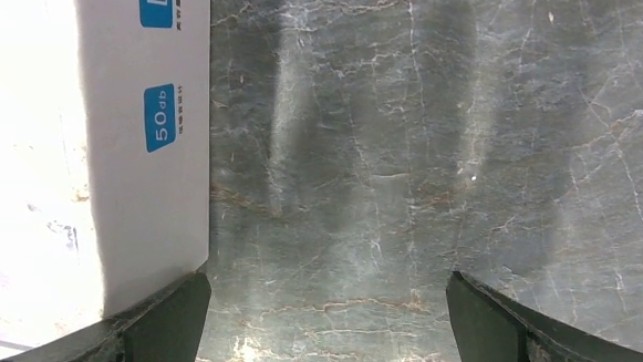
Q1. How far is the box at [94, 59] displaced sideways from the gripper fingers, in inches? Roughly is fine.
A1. 2 inches to the left

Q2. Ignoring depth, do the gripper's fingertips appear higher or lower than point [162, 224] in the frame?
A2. lower

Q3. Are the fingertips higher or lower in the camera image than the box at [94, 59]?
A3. lower

